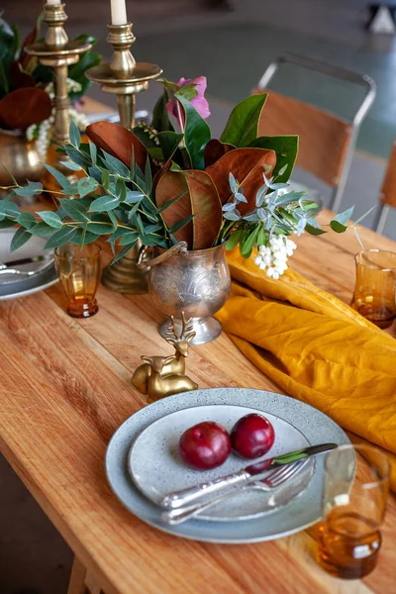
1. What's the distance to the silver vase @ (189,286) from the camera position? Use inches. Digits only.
58
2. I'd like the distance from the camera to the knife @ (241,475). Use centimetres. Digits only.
122
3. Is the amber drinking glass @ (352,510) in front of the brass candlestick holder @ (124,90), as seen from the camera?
yes
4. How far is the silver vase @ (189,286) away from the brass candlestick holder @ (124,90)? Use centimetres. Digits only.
32
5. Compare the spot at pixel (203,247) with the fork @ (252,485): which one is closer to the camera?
fork @ (252,485)
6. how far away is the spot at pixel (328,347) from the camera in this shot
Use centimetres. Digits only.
143
